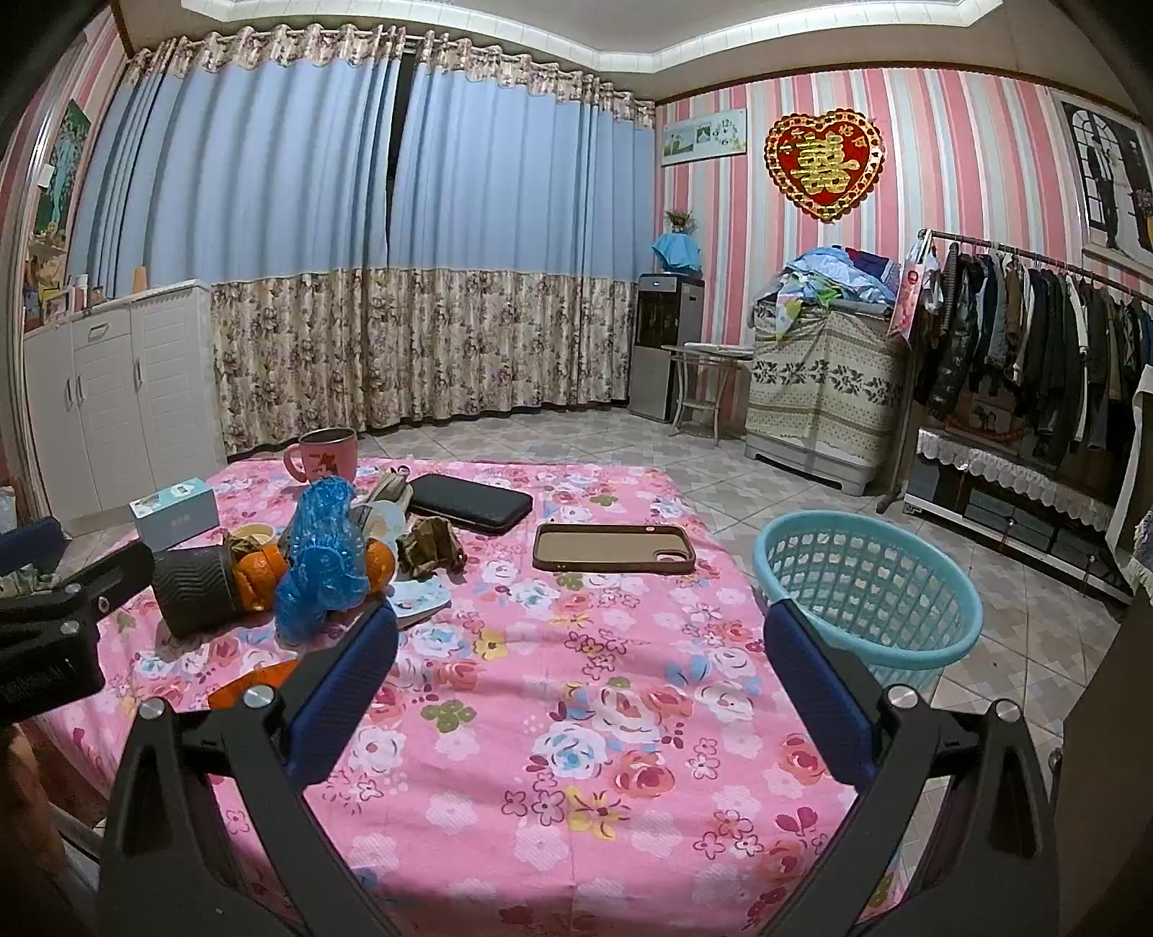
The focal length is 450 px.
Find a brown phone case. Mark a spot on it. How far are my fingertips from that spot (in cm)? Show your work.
Where the fingertips would meet: pixel (582, 596), depth ≈ 12.9 cm
Brown phone case: pixel (612, 548), depth ≈ 42.1 cm
Ahead = object depth - fingertip depth = 42.1 - 12.9 = 29.2 cm
Right of the fingertips ≈ 3.2 cm
Down from the fingertips ≈ 3.5 cm
Total distance = √(ahead² + right² + down²) = √(29.2² + 3.2² + 3.5²) = 29.6 cm
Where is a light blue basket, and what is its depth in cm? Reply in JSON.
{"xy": [868, 587], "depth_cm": 43.2}
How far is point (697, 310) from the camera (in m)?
2.843
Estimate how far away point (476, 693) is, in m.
0.236
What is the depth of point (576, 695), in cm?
23.7
